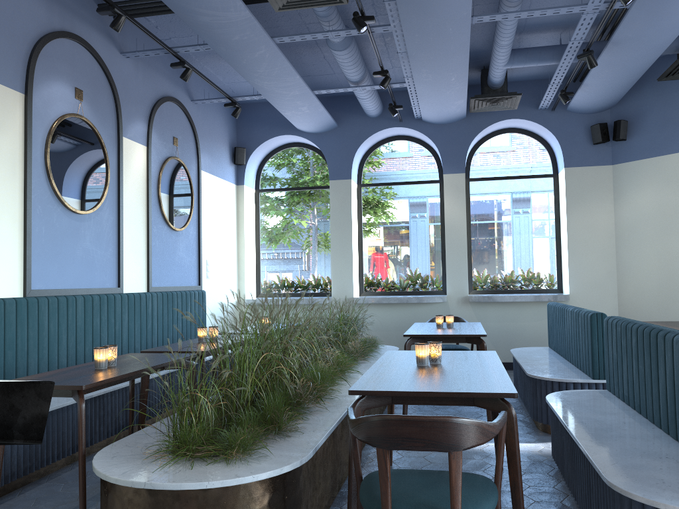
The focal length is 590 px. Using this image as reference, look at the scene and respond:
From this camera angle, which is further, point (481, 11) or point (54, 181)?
point (481, 11)

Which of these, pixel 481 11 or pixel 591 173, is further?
pixel 591 173

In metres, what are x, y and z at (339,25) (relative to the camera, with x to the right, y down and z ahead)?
(0.00, -2.15, 5.51)

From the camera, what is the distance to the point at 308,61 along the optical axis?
7135 mm

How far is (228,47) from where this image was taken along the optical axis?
5383 mm

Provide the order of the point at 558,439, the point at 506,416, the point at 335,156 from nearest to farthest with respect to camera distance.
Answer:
1. the point at 506,416
2. the point at 558,439
3. the point at 335,156

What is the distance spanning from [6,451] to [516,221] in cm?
688

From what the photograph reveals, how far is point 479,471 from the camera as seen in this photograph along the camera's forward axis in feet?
12.2

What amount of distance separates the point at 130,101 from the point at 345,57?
2.22 metres

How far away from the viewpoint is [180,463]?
96.6 inches

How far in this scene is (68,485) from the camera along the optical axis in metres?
3.62

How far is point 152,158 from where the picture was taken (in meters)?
6.30

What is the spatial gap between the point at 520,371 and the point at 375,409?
63.1 inches

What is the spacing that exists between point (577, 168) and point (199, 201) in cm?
495

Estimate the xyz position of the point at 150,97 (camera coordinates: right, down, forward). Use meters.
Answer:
(-2.03, -1.68, 6.29)

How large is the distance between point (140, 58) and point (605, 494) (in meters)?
5.75

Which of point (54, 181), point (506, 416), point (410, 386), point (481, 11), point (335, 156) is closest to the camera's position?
point (506, 416)

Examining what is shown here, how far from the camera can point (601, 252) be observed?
769cm

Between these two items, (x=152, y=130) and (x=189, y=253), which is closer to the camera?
(x=152, y=130)

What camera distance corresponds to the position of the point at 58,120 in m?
4.78

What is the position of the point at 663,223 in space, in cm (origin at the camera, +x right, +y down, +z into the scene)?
(394, -38, 716)

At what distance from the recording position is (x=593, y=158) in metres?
7.76

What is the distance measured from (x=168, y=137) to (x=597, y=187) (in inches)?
215
